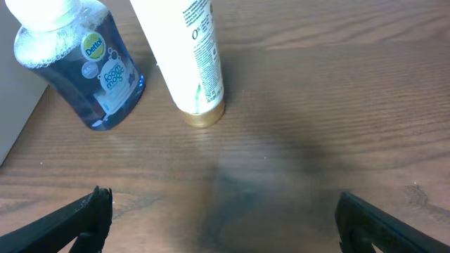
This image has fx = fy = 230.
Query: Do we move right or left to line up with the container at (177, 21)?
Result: left
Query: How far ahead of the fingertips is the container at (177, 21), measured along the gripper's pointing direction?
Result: around 7.2 centimetres
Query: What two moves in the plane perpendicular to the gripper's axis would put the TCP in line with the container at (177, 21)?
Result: left: 2.6 centimetres and up: 7.1 centimetres
